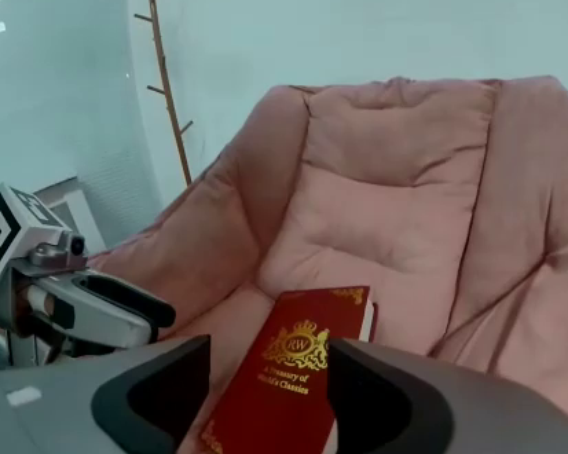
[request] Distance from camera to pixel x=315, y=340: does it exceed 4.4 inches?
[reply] Yes.
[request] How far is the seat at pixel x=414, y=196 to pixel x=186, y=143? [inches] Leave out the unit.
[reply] 48.7
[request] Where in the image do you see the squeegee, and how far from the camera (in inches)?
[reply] Not in the image.
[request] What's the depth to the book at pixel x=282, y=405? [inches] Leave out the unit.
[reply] 7.4
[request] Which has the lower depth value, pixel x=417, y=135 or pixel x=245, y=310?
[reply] pixel x=417, y=135
